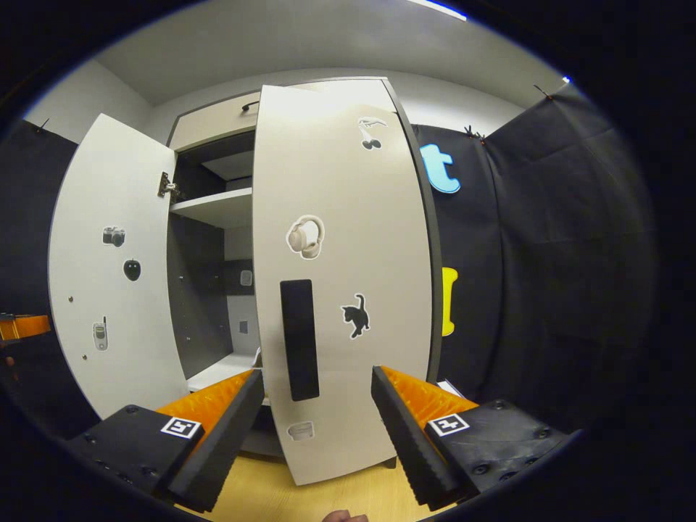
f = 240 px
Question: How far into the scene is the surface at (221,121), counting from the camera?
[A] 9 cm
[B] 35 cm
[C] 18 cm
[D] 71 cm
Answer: [B]

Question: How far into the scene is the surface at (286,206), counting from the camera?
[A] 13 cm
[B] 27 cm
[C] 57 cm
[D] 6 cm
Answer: [B]

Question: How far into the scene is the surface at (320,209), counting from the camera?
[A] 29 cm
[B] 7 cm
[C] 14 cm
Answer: [A]

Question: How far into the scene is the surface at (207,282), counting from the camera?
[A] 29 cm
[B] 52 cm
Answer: [B]

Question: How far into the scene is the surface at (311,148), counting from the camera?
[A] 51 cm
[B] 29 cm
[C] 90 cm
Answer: [B]

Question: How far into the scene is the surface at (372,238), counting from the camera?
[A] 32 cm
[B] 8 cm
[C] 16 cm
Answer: [A]

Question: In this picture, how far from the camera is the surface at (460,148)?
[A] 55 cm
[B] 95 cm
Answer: [B]

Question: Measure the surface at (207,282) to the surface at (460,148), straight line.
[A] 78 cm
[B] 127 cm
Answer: [B]

